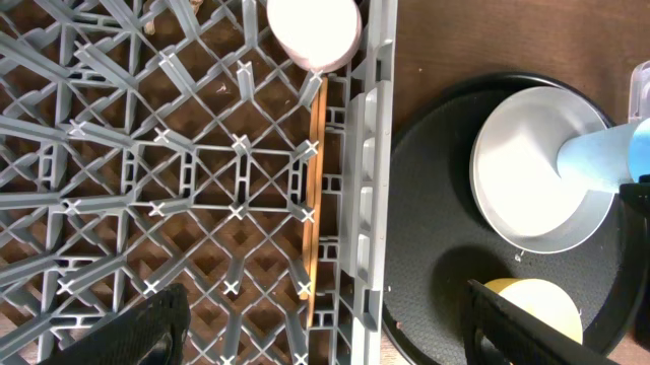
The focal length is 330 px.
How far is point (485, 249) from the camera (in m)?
0.38
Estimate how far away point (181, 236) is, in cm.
31.3
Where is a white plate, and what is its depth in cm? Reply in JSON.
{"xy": [544, 213], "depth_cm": 38.7}
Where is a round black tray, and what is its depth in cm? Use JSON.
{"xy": [445, 248], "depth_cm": 36.5}
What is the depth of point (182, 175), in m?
0.30
